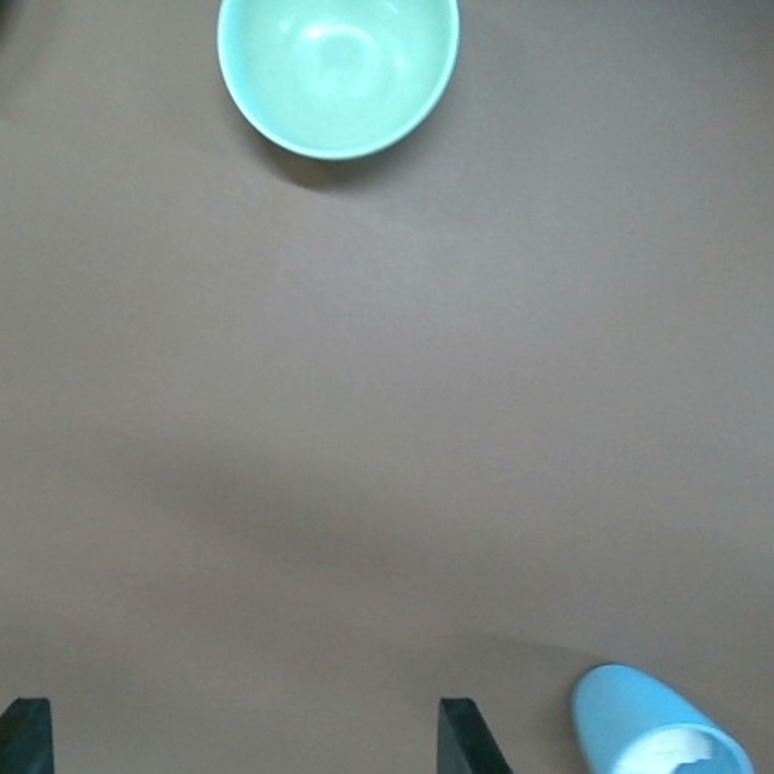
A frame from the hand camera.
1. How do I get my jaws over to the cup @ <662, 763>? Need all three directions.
right 0.248 m / down 0.164 m / forward 0.275 m
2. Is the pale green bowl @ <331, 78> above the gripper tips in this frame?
yes
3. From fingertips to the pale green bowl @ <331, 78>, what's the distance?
approximately 0.400 m
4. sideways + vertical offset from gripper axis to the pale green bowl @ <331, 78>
right 0.035 m / up 0.266 m
